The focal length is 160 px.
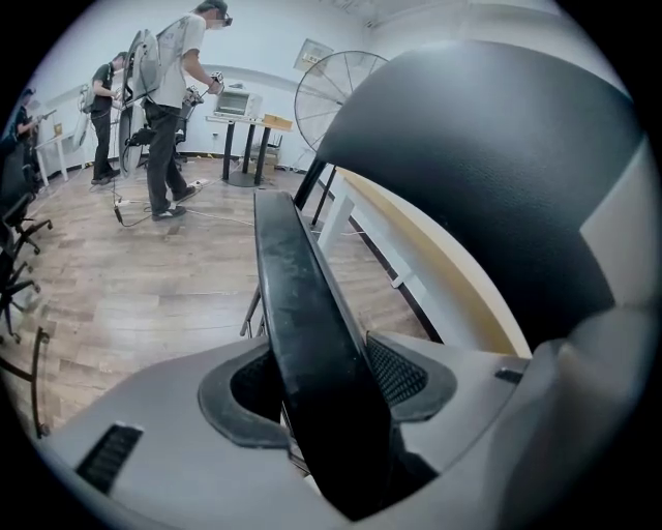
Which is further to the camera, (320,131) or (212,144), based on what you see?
(212,144)

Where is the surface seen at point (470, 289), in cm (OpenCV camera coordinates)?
(19.6, 3.8, 17.2)

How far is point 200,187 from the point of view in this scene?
134.0 cm

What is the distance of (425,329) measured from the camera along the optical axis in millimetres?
1159

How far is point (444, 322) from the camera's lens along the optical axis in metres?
1.036

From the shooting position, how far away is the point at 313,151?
2562 mm

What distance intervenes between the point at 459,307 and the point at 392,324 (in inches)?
40.36

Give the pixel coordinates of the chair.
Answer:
(486, 167)

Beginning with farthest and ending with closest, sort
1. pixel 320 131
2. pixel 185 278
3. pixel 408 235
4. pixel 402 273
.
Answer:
pixel 402 273
pixel 320 131
pixel 185 278
pixel 408 235

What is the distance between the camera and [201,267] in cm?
80.5

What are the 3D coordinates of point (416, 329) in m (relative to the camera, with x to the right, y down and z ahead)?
(0.723, 0.566, 1.139)

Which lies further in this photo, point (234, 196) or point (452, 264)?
point (234, 196)

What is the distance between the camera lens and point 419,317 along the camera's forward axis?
48.10 inches

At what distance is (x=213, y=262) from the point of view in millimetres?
865

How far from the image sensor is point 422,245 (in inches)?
9.32

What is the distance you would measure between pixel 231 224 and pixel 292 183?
4.769ft

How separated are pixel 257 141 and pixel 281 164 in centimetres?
61.4

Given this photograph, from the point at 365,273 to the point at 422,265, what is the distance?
1.144 meters
